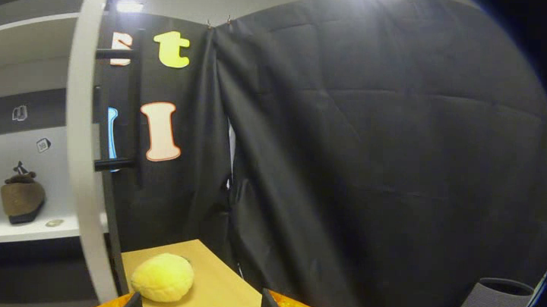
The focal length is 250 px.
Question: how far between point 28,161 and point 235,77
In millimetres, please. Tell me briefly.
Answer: 978 mm

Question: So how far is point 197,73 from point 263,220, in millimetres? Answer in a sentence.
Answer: I get 909 mm.

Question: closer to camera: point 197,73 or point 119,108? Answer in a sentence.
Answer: Pretty sure it's point 119,108.

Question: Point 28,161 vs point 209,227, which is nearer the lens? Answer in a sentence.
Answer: That's point 28,161.

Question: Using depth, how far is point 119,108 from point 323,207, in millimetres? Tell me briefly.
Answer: Roughly 883 mm in a straight line.

